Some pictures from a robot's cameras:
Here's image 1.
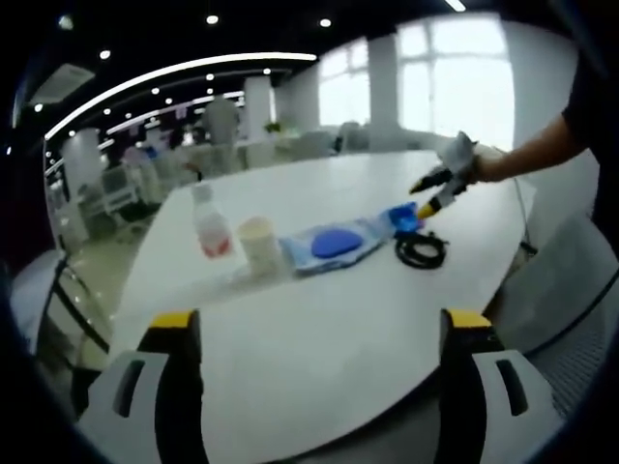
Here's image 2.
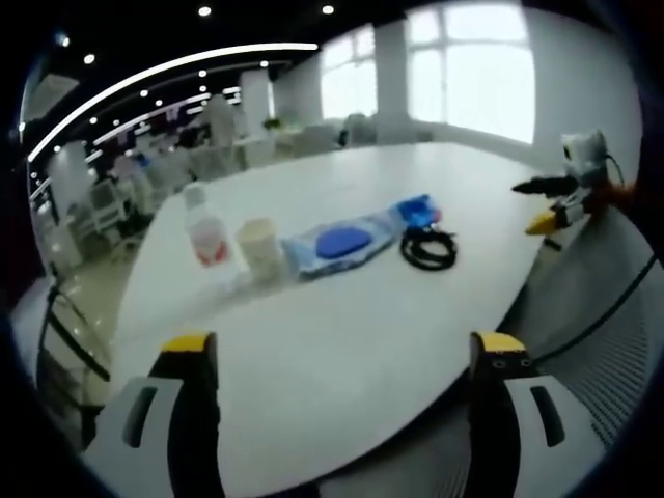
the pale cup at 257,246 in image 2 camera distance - 11.8in
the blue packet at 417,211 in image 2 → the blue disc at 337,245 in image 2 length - 8.7in
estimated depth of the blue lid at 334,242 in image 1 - 16.3in
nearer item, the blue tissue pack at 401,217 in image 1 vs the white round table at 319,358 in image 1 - the white round table
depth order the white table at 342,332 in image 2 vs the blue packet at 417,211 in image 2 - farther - the blue packet
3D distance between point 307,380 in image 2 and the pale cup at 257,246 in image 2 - 7.5in
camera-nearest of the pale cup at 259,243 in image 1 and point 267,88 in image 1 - the pale cup at 259,243 in image 1
